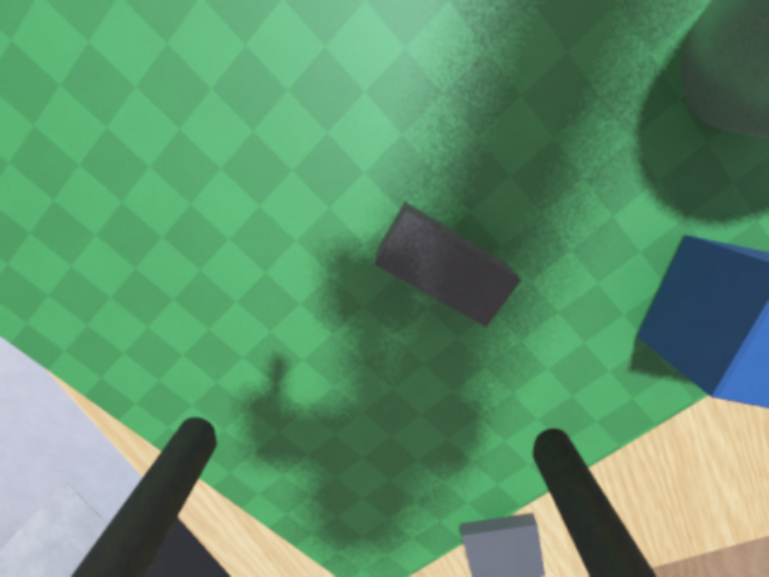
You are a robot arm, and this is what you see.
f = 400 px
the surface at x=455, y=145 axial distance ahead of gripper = 11cm
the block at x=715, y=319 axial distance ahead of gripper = 7cm
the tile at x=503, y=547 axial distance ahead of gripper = 10cm
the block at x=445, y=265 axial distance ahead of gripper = 8cm
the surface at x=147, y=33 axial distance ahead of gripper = 11cm
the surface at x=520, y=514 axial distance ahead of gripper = 11cm
